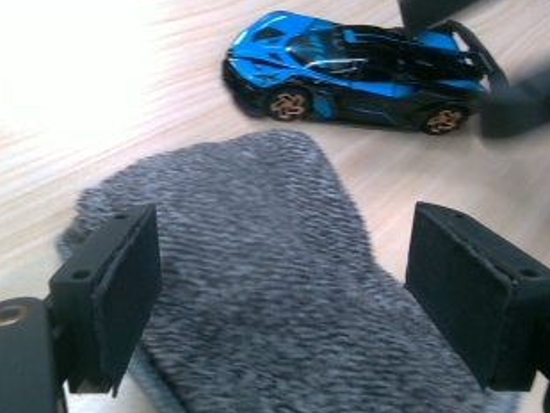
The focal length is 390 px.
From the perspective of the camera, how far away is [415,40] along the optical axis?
226 mm

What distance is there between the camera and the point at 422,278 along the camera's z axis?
95 mm

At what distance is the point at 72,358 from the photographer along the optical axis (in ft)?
0.208

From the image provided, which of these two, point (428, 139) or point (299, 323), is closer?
point (299, 323)

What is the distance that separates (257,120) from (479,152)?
0.131 meters

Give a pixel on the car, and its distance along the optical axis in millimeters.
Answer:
(356, 70), 202 millimeters

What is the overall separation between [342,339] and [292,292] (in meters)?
0.023

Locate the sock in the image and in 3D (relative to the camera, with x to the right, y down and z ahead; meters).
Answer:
(269,257), at (-0.002, 0.018, 0.134)

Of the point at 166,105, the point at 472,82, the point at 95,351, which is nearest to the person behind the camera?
the point at 95,351

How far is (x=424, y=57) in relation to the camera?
8.46 inches

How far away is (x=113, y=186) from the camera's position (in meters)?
0.122

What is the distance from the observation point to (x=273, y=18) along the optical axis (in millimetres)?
221

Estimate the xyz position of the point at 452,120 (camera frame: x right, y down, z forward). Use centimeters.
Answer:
(9.7, -4.8, 21.9)

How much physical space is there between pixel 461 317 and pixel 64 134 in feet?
0.562

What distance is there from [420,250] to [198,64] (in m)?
0.173

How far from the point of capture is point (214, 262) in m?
0.130

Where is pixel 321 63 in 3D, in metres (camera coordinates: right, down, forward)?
(0.024, -0.075, 0.203)

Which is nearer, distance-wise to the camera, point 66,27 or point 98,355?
point 98,355

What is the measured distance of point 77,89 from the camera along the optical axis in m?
0.188
